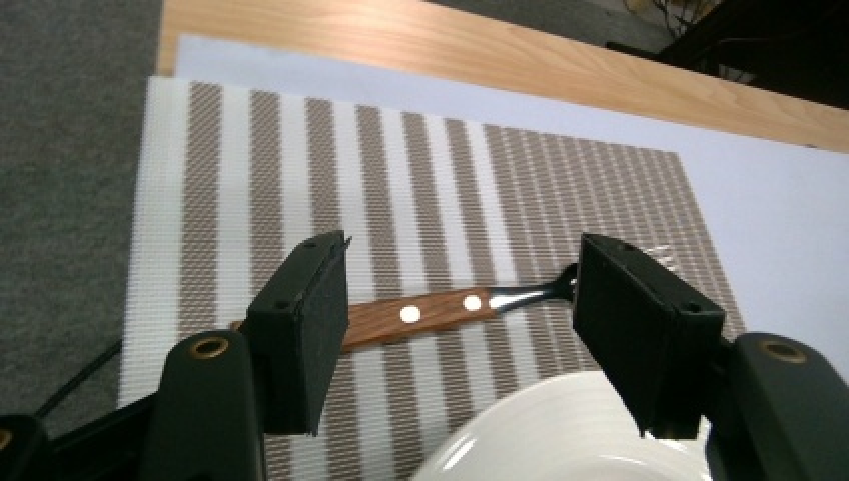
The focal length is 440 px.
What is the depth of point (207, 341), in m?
0.069
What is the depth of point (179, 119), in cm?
16.3
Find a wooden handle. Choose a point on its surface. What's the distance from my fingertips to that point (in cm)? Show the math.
Where the fingertips would meet: at (464, 265), depth ≈ 11.2 cm
Wooden handle: at (387, 319), depth ≈ 15.4 cm
Ahead = object depth - fingertip depth = 15.4 - 11.2 = 4.2 cm
Right of the fingertips ≈ -2.3 cm
Down from the fingertips ≈ 2.2 cm
Distance = √(ahead² + right² + down²) = √(4.2² + (-2.3)² + 2.2²) = 5.3 cm
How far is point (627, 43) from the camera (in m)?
1.673
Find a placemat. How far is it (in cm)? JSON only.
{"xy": [463, 201], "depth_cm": 20.0}
